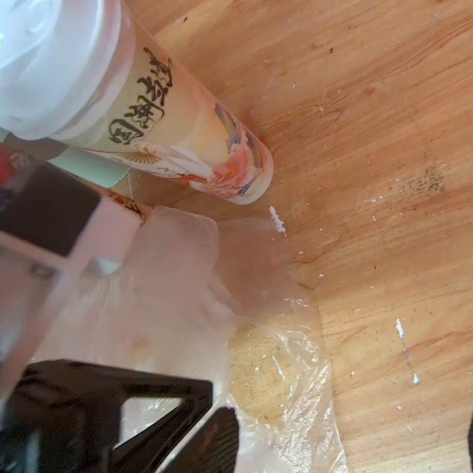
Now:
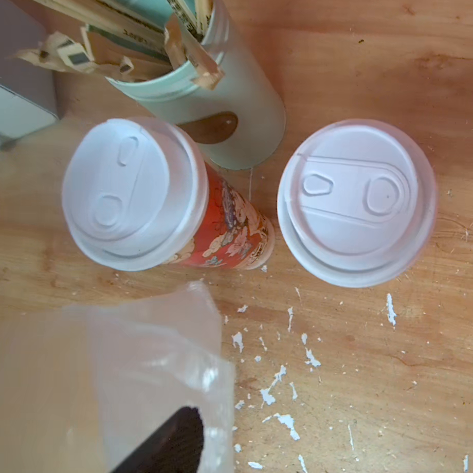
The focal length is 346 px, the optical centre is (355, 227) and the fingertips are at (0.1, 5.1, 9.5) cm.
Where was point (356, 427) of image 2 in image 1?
[280, 354]
